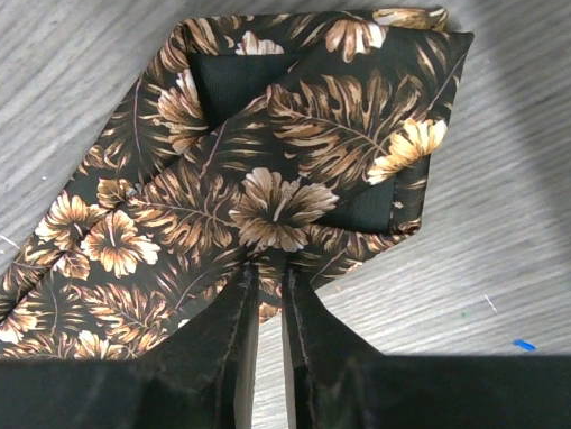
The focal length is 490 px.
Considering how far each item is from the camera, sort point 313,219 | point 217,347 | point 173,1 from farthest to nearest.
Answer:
point 313,219
point 173,1
point 217,347

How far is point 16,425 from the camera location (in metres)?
0.031

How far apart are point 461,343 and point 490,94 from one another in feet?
0.279

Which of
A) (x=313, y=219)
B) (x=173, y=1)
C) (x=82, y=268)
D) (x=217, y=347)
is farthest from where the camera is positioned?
(x=82, y=268)

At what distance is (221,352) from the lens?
0.084 m

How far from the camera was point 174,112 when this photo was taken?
0.386 feet

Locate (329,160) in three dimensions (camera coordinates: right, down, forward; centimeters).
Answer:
(1.1, -1.3, 11.9)

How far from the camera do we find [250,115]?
116 millimetres

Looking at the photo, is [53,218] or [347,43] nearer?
[347,43]

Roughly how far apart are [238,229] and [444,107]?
0.201 ft

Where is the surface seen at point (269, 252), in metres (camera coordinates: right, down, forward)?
(-0.005, 0.011, 0.138)

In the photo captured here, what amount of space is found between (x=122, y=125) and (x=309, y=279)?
66 mm

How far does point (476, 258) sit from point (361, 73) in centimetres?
6.6

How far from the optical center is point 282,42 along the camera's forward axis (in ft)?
0.352

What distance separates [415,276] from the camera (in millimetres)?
145

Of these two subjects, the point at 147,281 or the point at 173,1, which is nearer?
the point at 173,1

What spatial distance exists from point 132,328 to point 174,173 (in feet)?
0.216

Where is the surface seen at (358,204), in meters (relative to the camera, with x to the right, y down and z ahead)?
(0.019, -0.002, 0.128)

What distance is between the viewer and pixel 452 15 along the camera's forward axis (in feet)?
0.337

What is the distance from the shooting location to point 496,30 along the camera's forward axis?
0.104 m

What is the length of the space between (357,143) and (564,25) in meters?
0.049

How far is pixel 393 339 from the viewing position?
0.532 feet

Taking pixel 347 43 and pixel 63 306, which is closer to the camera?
pixel 347 43
